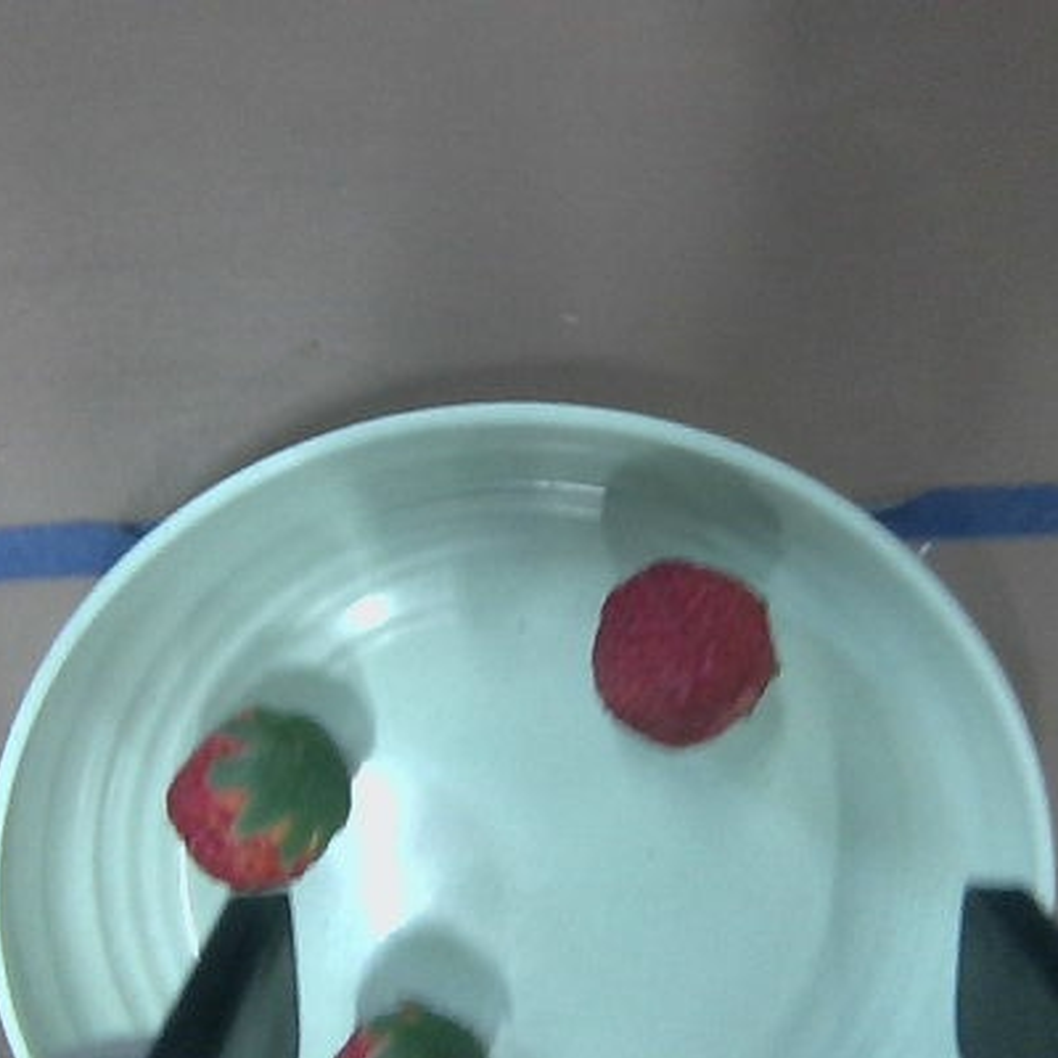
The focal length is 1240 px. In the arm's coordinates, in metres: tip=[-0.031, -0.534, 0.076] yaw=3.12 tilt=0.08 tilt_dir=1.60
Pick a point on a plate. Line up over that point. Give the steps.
Plate: pixel (694, 945)
Going straight down, the gripper lands at: (605, 716)
Gap right in the picture ≈ 0.017 m
Gap up in the picture ≈ -0.051 m
Picture right, in the arm's axes = (cos(yaw), sin(yaw)) = (cos(3.12), sin(3.12)) = (-1.000, 0.022)
Picture up, in the arm's axes = (-sin(yaw), cos(yaw)) = (-0.022, -1.000)
Move = gap right * picture right + gap up * picture up = 0.017 * (-1.000, 0.022) + (-0.051) * (-0.022, -1.000) = (-0.016, 0.051) m
Goal = tip + move = (-0.031, -0.534) + (-0.016, 0.051) = (-0.047, -0.483) m
Distance to move = sqrt((-0.016)^2 + 0.051^2) = 0.053 m
Already lined up (within 0.02 m)? 0.053 >= 0.02, so no
